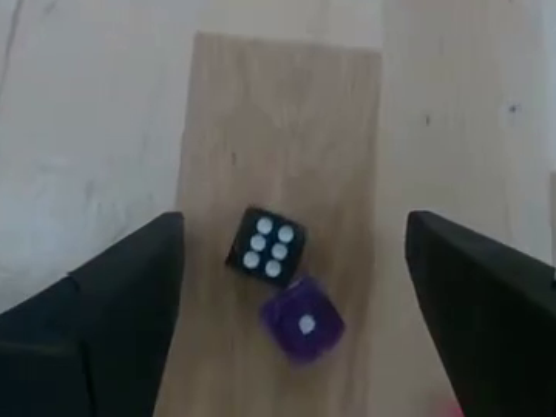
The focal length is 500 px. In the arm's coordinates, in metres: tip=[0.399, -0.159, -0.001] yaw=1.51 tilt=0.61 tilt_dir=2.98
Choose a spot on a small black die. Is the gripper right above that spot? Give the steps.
Small black die: pixel (269, 244)
Going straight down, the gripper lands at: (302, 231)
Offset right in the image ≈ -0.008 m
Offset up in the image ≈ -0.003 m
Image right, in the arm's axes = (cos(yaw), sin(yaw)) = (cos(1.51), sin(1.51)) = (0.061, 0.998)
Image up, in the arm's axes = (-sin(yaw), cos(yaw)) = (-0.998, 0.061)
Move = offset right × image right + offset up × image up = -0.008 × (0.061, 0.998) + (-0.003) × (-0.998, 0.061) = (0.003, -0.008) m
New position = tip + move = (0.399, -0.159) + (0.003, -0.008) = (0.402, -0.167) m
Length of the move = √(0.003² + (-0.008)²) = 0.009 m
Lined up (within 0.02 m)? 0.009 < 0.02, so yes
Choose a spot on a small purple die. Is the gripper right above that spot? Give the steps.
Small purple die: pixel (300, 315)
Going straight down, the gripper lands at: (302, 231)
Offset right in the image ≈ -0.002 m
Offset up in the image ≈ -0.017 m
Image right, in the arm's axes = (cos(yaw), sin(yaw)) = (cos(1.51), sin(1.51)) = (0.061, 0.998)
Image up, in the arm's axes = (-sin(yaw), cos(yaw)) = (-0.998, 0.061)
Move = offset right × image right + offset up × image up = -0.002 × (0.061, 0.998) + (-0.017) × (-0.998, 0.061) = (0.017, -0.003) m
New position = tip + move = (0.399, -0.159) + (0.017, -0.003) = (0.416, -0.162) m
Length of the move = √(0.017² + (-0.003)²) = 0.017 m
Lined up (within 0.02 m)? 0.017 < 0.02, so yes
